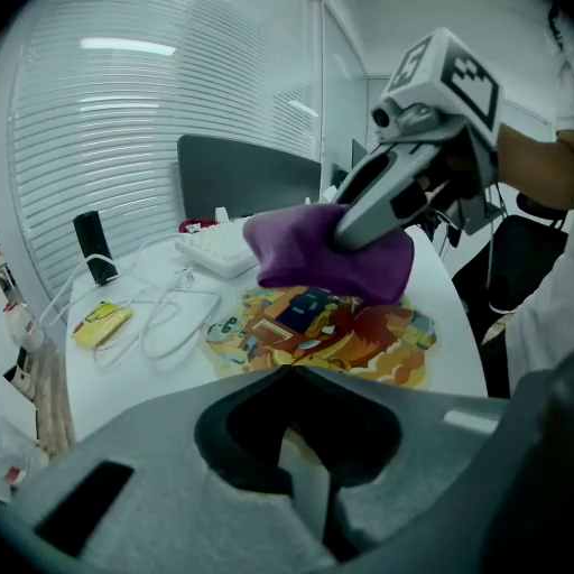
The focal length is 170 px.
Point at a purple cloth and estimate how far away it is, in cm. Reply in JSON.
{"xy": [318, 257], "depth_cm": 11.8}
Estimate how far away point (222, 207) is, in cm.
44.4
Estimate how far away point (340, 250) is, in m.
0.126
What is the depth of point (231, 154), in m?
0.394
